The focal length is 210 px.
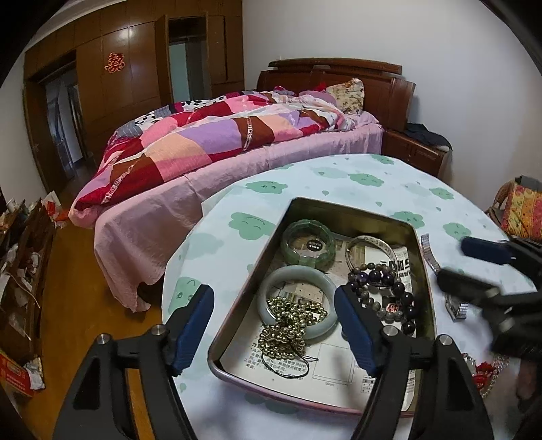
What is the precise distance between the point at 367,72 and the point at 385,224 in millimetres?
1952

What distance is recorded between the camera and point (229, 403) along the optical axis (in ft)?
0.359

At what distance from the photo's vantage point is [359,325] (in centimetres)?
7.9

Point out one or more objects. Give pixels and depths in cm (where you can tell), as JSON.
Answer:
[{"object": "brass-coloured bead string", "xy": [288, 325]}, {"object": "rectangular metal tin", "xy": [411, 240], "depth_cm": 19.7}]

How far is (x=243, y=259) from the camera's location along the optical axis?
0.711 feet

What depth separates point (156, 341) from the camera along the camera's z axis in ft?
0.209

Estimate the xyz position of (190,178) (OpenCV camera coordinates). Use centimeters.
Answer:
(-30.3, -20.4, 70.8)

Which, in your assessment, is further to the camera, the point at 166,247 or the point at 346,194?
the point at 166,247

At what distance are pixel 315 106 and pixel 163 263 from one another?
4.431 feet

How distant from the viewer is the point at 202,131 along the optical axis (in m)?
0.759

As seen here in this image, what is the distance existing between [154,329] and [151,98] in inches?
130.43

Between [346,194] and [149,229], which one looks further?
[149,229]

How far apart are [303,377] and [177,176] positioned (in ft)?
2.469

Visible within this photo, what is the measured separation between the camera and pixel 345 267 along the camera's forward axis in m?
0.212

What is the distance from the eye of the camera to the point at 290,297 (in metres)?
0.184

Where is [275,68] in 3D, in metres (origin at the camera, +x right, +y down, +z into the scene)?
(0.031, -2.282, 2.228)

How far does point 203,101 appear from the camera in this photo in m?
1.764

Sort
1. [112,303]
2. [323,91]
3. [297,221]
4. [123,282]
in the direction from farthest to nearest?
[323,91]
[112,303]
[123,282]
[297,221]
